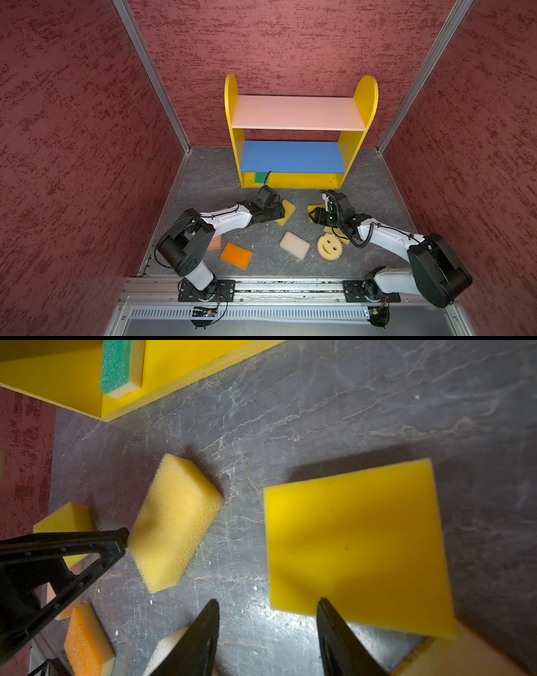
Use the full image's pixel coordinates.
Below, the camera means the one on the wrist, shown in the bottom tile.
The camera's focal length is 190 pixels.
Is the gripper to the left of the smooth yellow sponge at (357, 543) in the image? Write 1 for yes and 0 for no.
1

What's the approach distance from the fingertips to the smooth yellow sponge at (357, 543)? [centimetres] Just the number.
1.2

